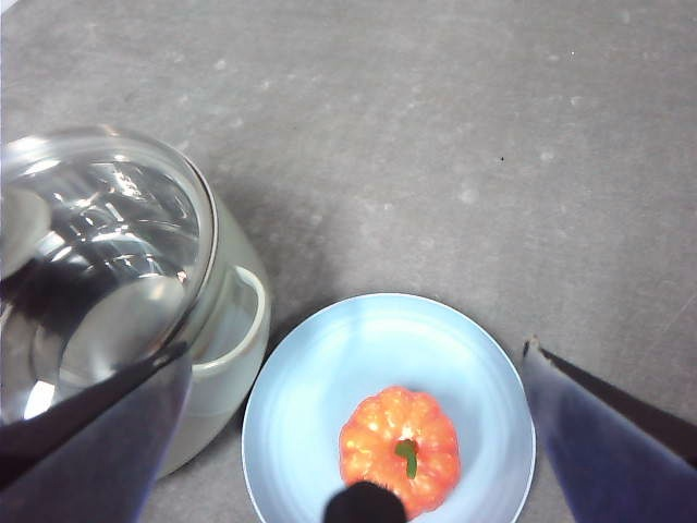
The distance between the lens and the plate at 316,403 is 37 centimetres.
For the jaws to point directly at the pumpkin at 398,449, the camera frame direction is down.
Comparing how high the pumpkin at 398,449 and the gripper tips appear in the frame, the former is lower.
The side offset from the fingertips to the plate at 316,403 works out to 3 centimetres left.
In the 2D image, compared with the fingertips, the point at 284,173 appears higher.
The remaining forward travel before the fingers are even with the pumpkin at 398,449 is 12 centimetres.
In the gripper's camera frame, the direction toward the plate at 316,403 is down.
